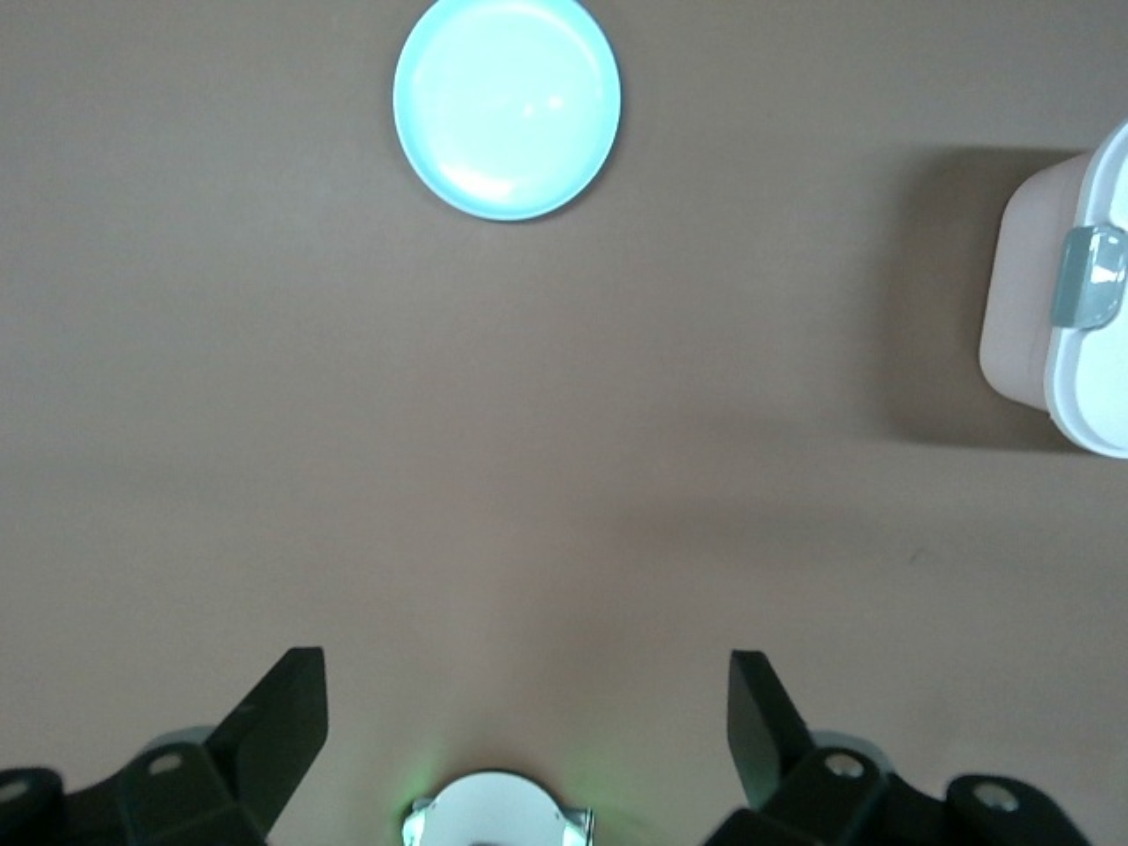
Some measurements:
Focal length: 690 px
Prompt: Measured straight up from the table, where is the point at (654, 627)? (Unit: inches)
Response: 0.0

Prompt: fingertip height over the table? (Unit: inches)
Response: 18.3

